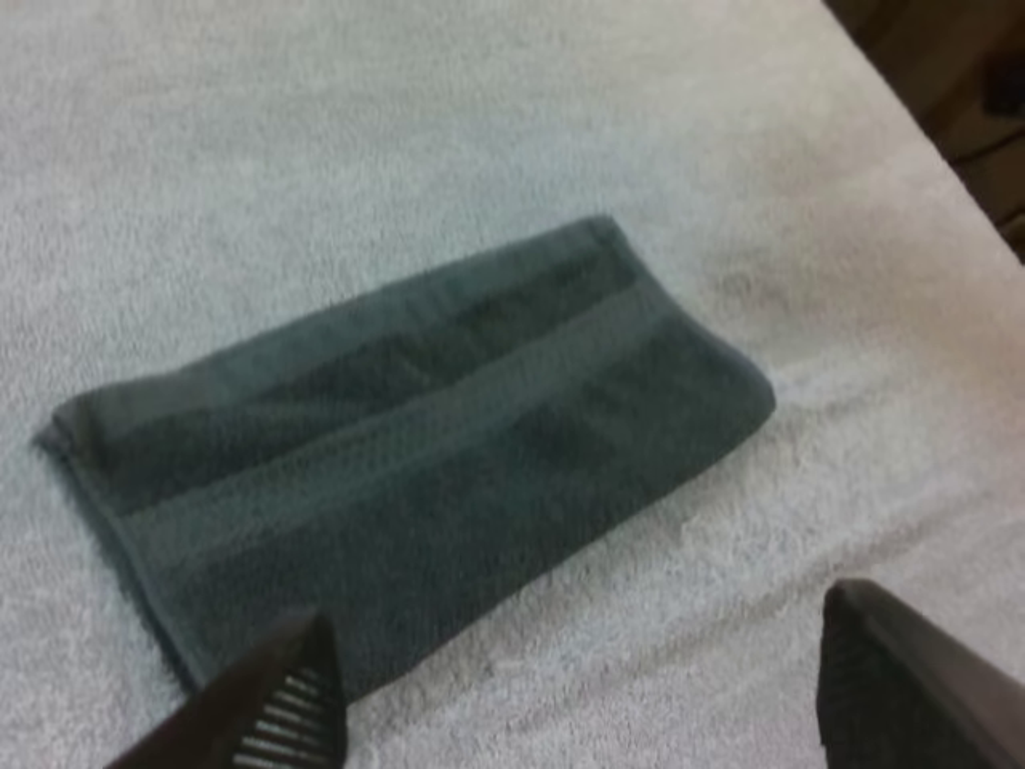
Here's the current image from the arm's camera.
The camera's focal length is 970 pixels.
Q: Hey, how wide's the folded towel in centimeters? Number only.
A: 13.6
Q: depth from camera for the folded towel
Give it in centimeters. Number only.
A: 38.0
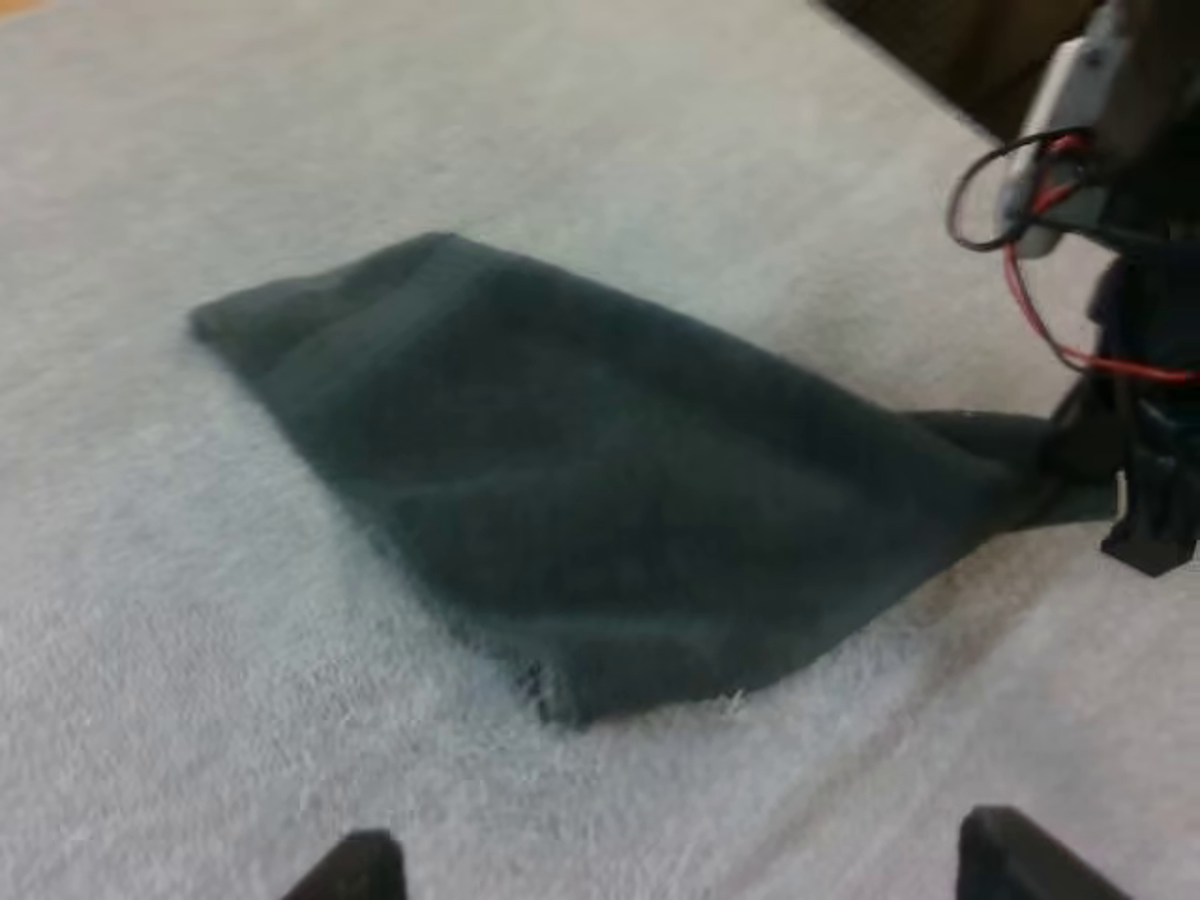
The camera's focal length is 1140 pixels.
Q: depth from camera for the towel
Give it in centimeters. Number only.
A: 41.5
